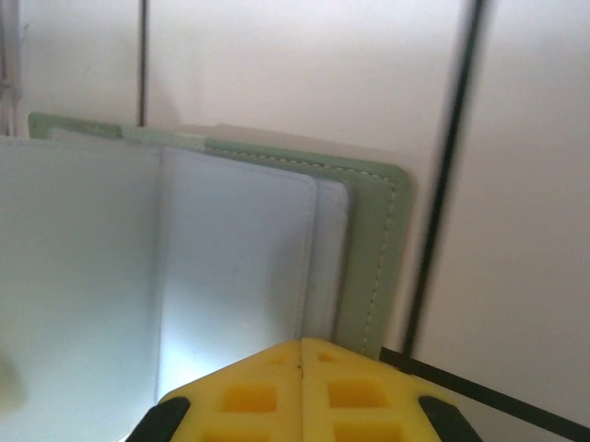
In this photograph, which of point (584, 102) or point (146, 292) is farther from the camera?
point (146, 292)

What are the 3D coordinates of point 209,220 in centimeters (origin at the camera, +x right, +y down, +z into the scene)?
(-2.3, -0.1, 9.7)

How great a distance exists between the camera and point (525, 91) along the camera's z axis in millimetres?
66

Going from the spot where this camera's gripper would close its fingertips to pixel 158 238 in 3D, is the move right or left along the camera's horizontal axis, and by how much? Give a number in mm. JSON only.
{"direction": "left", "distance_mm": 42}

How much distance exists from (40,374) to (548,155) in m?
0.122

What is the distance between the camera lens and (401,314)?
8.5 cm

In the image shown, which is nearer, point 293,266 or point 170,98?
point 293,266

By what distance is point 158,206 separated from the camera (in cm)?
10.4

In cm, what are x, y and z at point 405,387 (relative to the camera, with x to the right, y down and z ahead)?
(2.0, 3.0, 6.6)

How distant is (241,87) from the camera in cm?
10.0

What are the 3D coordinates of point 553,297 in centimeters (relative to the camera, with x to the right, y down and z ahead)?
(4.9, 1.4, 6.8)

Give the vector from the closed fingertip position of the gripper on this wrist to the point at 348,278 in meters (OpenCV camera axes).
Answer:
(0.010, -0.022, -0.009)

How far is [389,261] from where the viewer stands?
81mm

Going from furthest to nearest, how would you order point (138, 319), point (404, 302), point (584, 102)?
point (138, 319)
point (404, 302)
point (584, 102)

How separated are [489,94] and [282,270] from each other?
2.26 inches

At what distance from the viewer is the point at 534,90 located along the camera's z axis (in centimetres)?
6.6

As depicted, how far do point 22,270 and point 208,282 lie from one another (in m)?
0.042

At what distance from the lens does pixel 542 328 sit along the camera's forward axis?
0.070 metres

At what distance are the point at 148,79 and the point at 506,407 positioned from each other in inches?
5.26

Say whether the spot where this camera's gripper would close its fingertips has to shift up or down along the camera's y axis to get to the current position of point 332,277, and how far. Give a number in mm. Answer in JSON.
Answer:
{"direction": "up", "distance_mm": 22}

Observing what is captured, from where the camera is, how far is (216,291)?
0.099 m

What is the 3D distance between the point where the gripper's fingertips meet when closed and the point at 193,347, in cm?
3.5

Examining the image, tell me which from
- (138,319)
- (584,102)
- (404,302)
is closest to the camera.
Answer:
(584,102)

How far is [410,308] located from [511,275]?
0.022m

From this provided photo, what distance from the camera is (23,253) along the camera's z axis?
0.080m

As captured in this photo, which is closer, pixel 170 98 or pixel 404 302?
pixel 404 302
